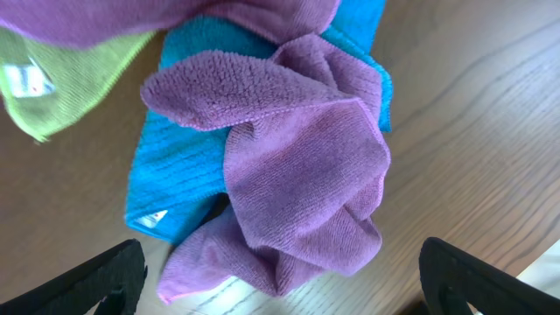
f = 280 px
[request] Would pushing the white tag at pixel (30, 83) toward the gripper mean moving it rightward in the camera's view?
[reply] yes
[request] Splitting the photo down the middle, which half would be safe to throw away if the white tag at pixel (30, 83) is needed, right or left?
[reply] right
